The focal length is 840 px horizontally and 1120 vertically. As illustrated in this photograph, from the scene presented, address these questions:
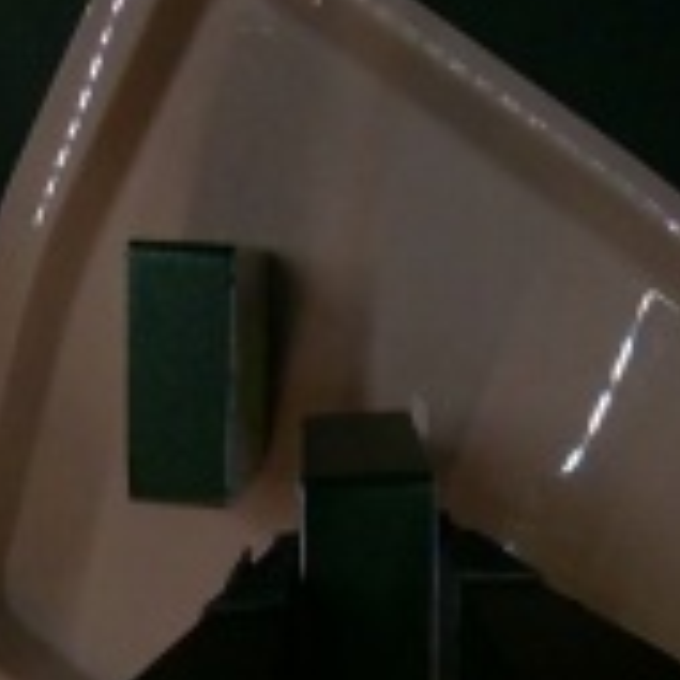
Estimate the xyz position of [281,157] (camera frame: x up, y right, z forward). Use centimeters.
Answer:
(2.9, -1.3, 18.2)

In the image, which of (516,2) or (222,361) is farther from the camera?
(516,2)

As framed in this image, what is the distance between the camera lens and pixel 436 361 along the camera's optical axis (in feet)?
0.597

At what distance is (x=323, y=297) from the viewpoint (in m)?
0.183

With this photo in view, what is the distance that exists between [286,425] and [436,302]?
0.126 feet

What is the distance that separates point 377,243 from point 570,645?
0.098m

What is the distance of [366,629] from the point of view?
0.363 feet

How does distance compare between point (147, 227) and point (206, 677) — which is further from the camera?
point (147, 227)

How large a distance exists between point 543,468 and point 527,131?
5.3 centimetres

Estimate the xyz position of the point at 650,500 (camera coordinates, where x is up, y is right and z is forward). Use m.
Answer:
(-0.026, 0.067, 0.180)

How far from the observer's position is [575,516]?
7.13 inches

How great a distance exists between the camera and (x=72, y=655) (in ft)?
0.635

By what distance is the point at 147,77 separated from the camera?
0.181 metres

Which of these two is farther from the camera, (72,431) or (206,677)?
(72,431)

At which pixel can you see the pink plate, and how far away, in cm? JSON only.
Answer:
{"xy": [655, 377], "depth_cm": 17.8}

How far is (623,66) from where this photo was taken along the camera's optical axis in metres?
0.175

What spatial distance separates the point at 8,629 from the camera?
19.3 centimetres
